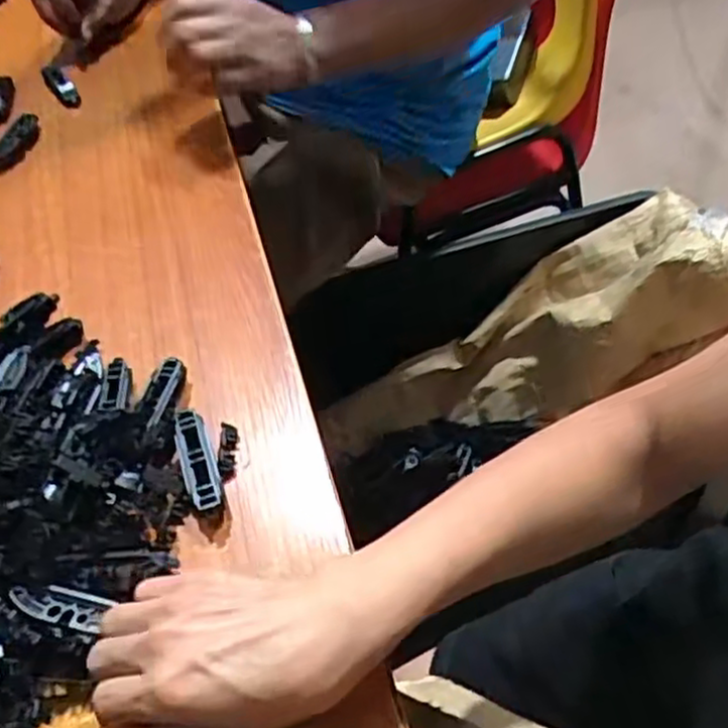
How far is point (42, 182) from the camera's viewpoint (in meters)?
0.653

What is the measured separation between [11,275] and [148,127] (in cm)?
20.8

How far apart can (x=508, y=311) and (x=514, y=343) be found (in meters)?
0.047

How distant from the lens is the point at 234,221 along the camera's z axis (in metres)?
0.603

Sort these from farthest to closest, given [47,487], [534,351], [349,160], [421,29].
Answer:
[534,351]
[349,160]
[421,29]
[47,487]

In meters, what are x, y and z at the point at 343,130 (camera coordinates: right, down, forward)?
(-0.023, -0.258, 0.827)

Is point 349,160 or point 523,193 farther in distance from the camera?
point 523,193

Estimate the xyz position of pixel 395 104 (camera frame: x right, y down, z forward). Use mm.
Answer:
(36, -290, 836)

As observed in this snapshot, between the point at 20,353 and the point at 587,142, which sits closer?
the point at 20,353

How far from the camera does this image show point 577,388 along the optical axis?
3.541 ft

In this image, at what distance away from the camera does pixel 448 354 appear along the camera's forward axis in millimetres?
1068

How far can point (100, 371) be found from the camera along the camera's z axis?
0.495m

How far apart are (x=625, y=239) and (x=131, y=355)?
72.4 cm

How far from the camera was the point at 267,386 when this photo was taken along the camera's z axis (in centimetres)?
48.4

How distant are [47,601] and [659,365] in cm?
86.3

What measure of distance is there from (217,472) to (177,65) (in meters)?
0.361

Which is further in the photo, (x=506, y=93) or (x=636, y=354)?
(x=506, y=93)

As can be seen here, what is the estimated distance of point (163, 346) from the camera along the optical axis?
513 millimetres

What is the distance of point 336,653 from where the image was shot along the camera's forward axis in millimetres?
304

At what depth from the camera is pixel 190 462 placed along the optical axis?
428 millimetres

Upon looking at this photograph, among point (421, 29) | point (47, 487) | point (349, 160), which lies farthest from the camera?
point (349, 160)

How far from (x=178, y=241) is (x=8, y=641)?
336mm

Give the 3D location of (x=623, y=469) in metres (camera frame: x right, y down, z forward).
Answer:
(0.129, 0.053, 0.365)
